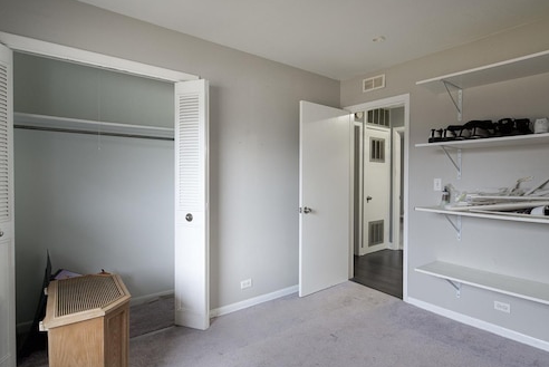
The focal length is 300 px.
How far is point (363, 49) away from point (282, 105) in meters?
0.99

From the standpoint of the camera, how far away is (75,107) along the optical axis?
3.03m

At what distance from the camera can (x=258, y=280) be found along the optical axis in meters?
3.15

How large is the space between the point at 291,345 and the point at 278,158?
5.88ft

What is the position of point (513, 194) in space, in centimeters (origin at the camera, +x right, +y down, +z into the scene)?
(186, 9, 216)

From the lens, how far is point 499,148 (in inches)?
91.5

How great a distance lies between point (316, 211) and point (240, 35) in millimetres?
1902

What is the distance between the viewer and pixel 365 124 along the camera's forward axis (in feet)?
15.5

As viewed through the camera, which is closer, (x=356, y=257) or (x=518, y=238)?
(x=518, y=238)

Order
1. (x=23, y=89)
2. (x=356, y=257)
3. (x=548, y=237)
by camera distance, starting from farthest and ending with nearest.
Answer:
1. (x=356, y=257)
2. (x=23, y=89)
3. (x=548, y=237)

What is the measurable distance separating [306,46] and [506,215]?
2.19 m

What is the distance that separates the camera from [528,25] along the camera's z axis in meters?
2.16

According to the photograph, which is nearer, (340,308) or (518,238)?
(518,238)

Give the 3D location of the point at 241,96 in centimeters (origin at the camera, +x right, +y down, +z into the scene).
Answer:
(-31, -86, 301)

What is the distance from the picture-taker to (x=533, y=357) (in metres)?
2.01

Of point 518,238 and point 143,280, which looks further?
point 143,280

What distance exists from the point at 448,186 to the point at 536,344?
1370mm

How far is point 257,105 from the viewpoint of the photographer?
3104mm

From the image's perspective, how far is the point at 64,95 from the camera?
117 inches

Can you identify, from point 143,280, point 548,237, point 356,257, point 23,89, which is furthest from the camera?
point 356,257

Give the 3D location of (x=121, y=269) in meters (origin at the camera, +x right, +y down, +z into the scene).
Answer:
(-1.57, 0.89, 3.28)

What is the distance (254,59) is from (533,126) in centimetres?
248

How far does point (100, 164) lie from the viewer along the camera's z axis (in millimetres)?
3160
